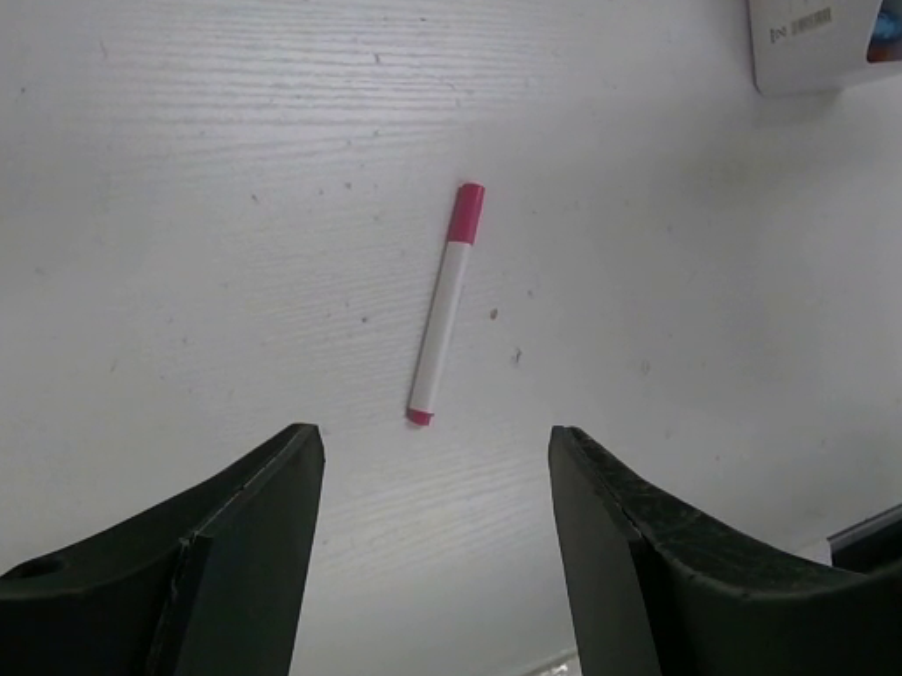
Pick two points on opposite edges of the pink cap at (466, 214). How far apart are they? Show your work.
True size ~ 2.8 cm
Edge pixels: (461, 239), (473, 185)
Apparent size = sqrt((473 - 461)**2 + (239 - 185)**2) = 55 px
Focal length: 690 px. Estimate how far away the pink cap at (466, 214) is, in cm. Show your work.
Distance from the camera = focal length * true size / apparent size = 690 * 2.8 / 55 = 35.1 cm
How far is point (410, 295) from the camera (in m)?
0.340
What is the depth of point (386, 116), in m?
0.326
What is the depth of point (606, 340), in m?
0.396
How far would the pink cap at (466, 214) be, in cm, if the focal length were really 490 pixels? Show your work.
Distance from the camera = focal length * true size / apparent size = 490 * 2.8 / 55 = 24.9 cm
